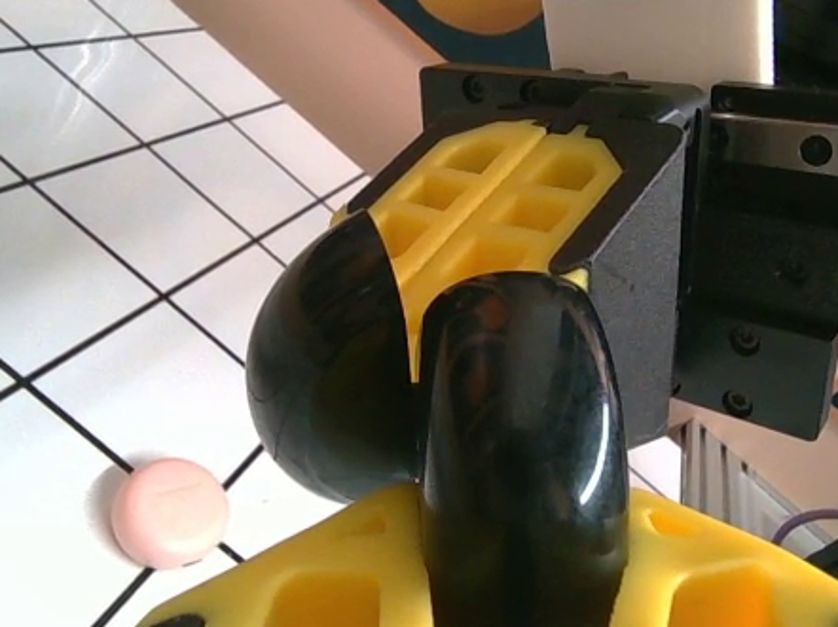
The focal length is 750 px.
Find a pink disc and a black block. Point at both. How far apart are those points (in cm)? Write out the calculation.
Pink disc: pixel (169, 512), depth ~ 32.2 cm
Black block: pixel (524, 483), depth ~ 6.4 cm
Difference in the image plane ~ 17.4 cm
Depth difference = 32.2 - 6.4 = 25.8 cm
Straight-line distance = sqrt(difference in the image plane**2 + depth difference**2) = sqrt(17.4**2 + 25.8**2) = 31.1 cm
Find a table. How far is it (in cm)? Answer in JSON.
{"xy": [21, 275], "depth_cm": 37.8}
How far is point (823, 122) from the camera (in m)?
0.140
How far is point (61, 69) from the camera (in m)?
0.513
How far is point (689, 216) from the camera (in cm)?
14.8
